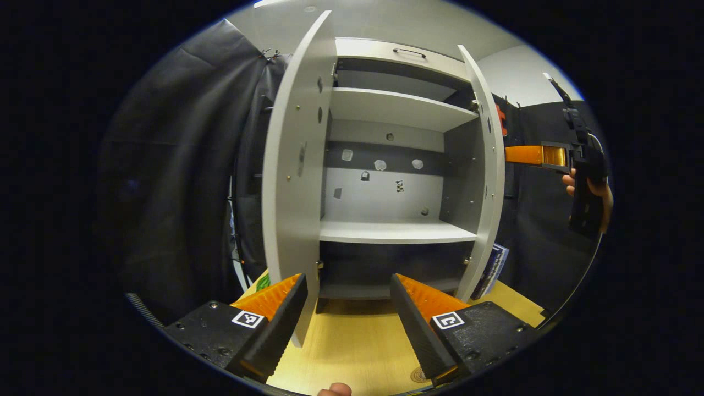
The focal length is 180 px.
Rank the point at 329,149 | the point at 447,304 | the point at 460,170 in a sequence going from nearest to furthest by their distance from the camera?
the point at 447,304
the point at 460,170
the point at 329,149

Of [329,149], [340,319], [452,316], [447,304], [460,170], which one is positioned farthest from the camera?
[329,149]

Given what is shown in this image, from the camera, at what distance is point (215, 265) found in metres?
0.53

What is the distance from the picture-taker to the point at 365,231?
477 millimetres

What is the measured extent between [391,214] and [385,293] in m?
0.36

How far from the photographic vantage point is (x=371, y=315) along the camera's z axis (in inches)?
17.43

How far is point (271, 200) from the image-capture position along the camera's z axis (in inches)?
5.64

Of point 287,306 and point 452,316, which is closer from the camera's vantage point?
point 452,316

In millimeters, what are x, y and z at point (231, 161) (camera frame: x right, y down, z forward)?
(-490, -179, 587)

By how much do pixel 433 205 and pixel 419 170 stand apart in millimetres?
173

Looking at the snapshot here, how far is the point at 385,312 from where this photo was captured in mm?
457

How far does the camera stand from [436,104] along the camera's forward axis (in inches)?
15.98

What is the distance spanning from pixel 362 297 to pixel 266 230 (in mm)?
382

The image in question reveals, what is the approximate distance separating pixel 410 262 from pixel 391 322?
0.871 feet

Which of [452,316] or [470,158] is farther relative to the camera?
[470,158]

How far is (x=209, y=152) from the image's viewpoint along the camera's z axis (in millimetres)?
447

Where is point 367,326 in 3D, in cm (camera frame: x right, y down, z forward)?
(4.7, 42.2, 39.1)

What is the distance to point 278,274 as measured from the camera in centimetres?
15.1

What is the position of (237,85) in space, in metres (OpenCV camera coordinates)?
(-0.467, -0.538, 0.456)

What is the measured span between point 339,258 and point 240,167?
1.920ft

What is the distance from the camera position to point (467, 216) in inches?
18.91

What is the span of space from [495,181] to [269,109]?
90.0 cm

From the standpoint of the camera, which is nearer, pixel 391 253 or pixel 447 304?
pixel 447 304
